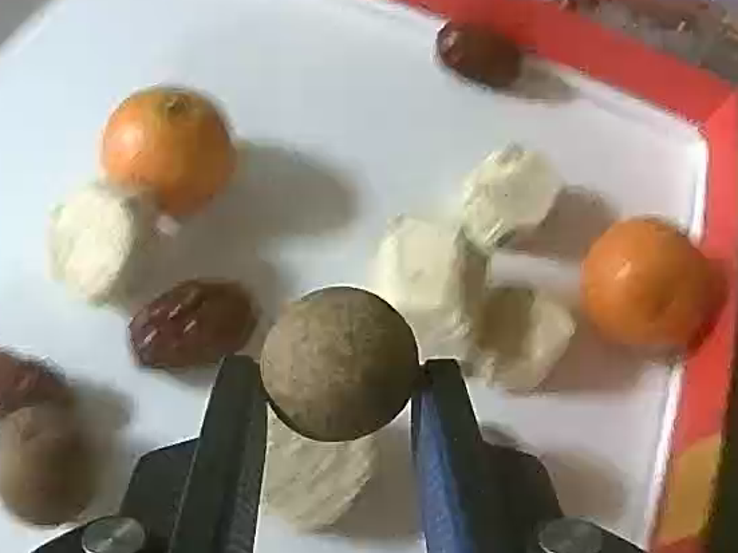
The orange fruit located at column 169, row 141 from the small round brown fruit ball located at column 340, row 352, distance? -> Just about 10.1 cm.
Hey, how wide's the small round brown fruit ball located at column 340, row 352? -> Maybe 2.2 cm.
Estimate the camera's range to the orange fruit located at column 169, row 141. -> Its depth is about 19.6 cm.
